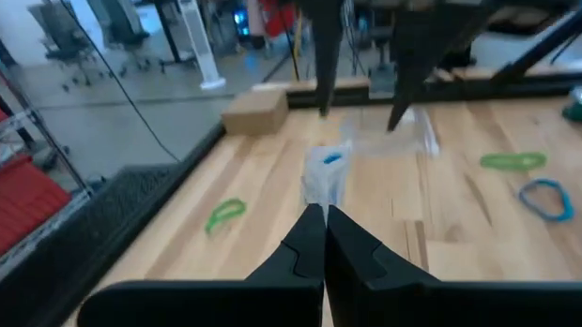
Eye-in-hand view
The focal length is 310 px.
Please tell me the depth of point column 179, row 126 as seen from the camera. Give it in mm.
2593 mm, roughly.

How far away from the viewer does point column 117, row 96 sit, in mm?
The camera is 3692 mm from point column 117, row 96.

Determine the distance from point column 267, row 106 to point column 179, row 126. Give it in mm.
That's roughly 2211 mm.

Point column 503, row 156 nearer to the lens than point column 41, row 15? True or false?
true

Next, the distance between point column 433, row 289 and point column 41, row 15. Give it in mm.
About 5516 mm.

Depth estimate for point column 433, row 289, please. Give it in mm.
Maybe 37 mm.

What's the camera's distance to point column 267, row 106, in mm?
Its depth is about 582 mm.

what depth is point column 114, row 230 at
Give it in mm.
Somewhere near 665 mm.

